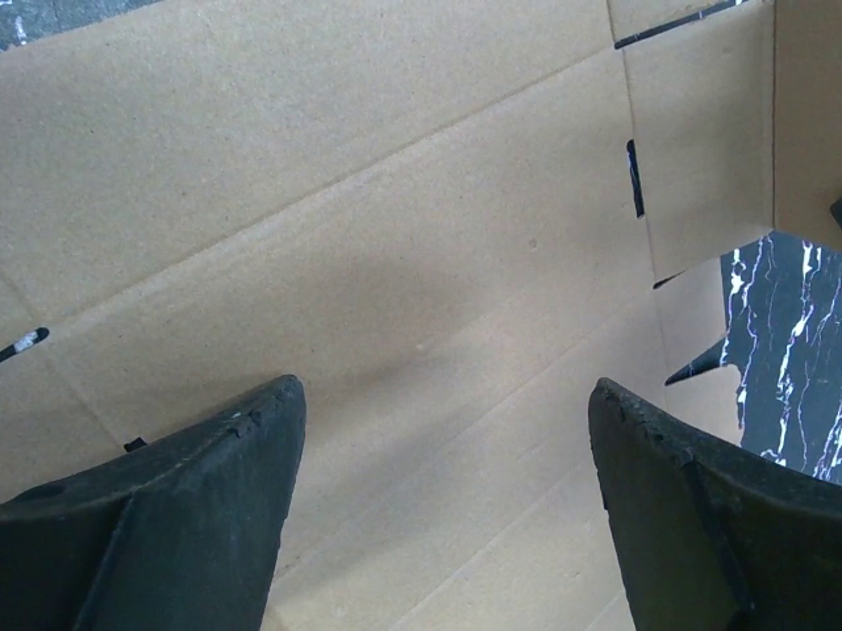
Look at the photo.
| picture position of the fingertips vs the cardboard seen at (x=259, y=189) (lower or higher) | lower |
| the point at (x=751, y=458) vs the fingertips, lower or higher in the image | lower |
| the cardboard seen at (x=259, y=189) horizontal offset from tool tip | left by 4.3 centimetres |
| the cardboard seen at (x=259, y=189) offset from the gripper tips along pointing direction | 2.6 centimetres |
